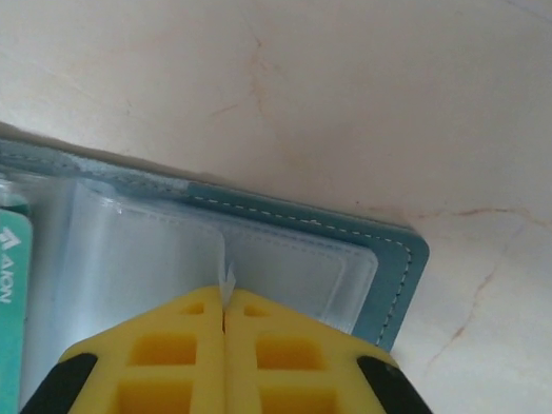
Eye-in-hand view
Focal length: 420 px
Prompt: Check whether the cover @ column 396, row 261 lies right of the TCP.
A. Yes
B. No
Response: A. Yes

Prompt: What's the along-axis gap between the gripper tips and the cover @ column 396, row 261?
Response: 0.8cm

